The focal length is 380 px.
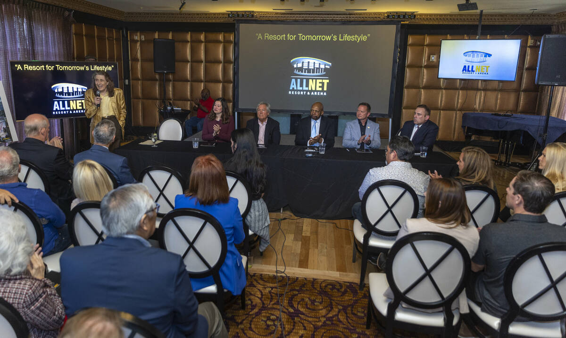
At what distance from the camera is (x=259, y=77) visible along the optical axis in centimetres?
729

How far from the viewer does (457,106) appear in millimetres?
8469

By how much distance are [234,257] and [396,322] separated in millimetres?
962

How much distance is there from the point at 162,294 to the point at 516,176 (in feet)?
6.19

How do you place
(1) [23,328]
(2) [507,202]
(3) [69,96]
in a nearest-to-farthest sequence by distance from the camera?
(1) [23,328], (2) [507,202], (3) [69,96]

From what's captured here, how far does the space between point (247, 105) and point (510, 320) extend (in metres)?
6.22

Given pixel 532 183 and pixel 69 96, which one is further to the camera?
pixel 69 96

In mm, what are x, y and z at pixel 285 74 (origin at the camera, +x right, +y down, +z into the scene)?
(41, -1820, 7242)

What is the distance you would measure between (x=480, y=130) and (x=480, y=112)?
2.78 feet

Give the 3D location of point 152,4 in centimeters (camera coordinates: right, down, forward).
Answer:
(-266, -334, 766)

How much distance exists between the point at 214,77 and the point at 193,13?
1494mm

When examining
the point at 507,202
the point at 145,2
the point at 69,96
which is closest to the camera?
the point at 507,202

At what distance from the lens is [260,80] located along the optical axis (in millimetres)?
7301

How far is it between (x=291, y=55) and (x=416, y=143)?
10.5 feet

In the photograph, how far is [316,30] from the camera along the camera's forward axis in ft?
22.8

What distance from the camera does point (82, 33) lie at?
7422 millimetres

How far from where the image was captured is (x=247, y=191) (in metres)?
2.88

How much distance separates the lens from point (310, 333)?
7.93ft

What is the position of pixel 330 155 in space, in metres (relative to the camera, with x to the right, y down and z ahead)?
(0.55, -0.15, 4.29)

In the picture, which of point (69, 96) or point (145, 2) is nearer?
point (69, 96)

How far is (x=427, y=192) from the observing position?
79.1 inches

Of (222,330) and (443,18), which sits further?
(443,18)

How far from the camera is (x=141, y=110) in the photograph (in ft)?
30.7
